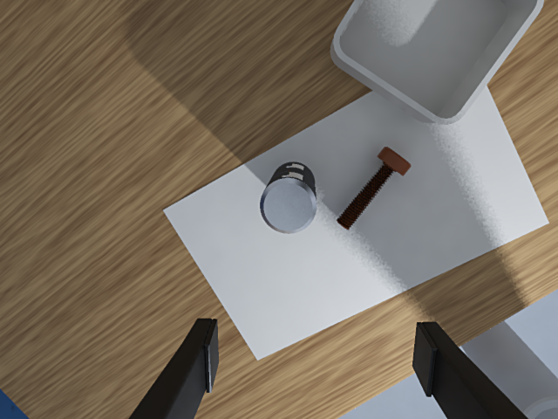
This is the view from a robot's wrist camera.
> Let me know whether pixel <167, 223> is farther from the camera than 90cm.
no
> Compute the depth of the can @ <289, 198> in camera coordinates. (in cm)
roughly 38.1cm
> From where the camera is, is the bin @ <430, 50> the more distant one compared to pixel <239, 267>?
no
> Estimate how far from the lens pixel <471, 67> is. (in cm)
roughly 46.6cm
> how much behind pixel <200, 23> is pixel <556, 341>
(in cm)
roughly 82.8cm
